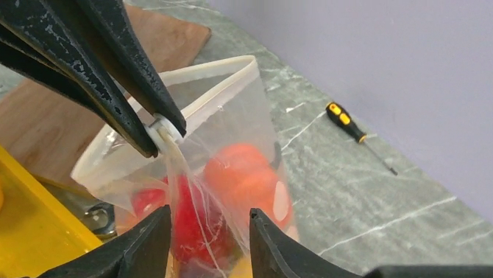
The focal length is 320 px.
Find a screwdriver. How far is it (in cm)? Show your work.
Location: (339, 116)
Endpoints: (328, 105), (396, 173)
Size in pixels = sqrt((396 - 328)^2 + (173 - 105)^2) = 96 px
Physical size ≈ 15.5 cm
Depth = focal length * physical size / size in pixels = 320 * 15.5 / 96 = 51.7 cm
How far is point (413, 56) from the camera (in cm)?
44.7
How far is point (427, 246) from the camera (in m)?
0.425
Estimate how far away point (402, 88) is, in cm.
47.9
